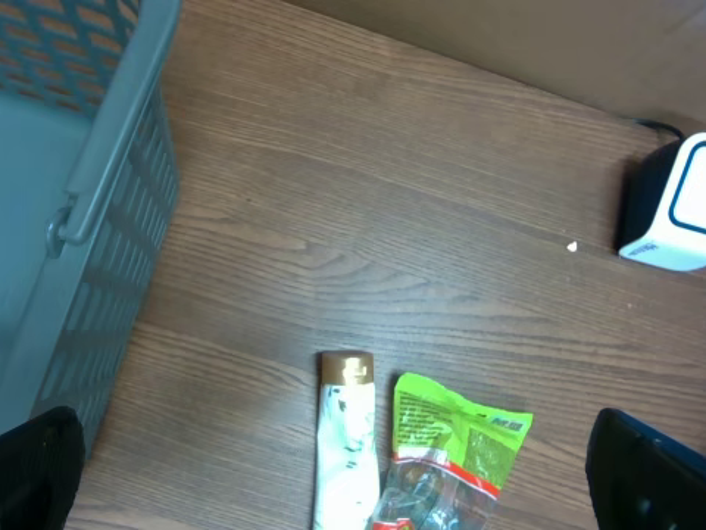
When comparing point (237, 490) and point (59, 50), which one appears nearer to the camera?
point (59, 50)

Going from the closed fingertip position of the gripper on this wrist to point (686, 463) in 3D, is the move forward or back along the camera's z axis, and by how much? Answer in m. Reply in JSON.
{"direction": "back", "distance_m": 0.026}

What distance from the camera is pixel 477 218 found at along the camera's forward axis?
518 mm

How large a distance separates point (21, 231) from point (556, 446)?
1.861ft

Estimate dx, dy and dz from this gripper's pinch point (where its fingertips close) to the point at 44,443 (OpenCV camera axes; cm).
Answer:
(-4.8, -0.3, -1.5)

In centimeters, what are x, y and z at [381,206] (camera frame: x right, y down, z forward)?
(2.9, -6.1, 50.1)

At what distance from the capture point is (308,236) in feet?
1.580

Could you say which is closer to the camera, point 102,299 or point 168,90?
point 102,299

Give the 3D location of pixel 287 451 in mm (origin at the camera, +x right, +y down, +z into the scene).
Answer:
(-62, 175, 446)

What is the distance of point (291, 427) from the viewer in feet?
1.476

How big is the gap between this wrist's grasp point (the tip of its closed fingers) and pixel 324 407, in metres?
0.354

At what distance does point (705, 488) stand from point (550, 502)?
1.605 ft

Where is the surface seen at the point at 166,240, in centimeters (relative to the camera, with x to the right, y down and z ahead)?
(-18.1, -2.4, 45.6)

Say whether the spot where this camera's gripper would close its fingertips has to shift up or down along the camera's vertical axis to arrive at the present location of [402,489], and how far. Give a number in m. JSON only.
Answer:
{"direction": "down", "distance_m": 0.167}

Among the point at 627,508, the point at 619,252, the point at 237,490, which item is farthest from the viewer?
the point at 619,252

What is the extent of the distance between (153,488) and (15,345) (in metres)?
0.277

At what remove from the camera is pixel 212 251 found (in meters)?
0.462

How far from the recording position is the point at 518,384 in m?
0.497

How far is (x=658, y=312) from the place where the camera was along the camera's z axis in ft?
1.766

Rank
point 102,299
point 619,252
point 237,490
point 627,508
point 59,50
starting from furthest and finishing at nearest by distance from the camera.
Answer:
point 619,252, point 237,490, point 59,50, point 102,299, point 627,508

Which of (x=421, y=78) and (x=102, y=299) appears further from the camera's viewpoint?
(x=421, y=78)

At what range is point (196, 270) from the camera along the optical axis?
456 mm

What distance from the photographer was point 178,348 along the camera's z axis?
442 millimetres

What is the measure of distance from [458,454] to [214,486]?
0.224 metres

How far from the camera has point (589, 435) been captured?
0.087 meters

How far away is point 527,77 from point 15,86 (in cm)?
53.0

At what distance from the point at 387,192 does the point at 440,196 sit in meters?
0.058
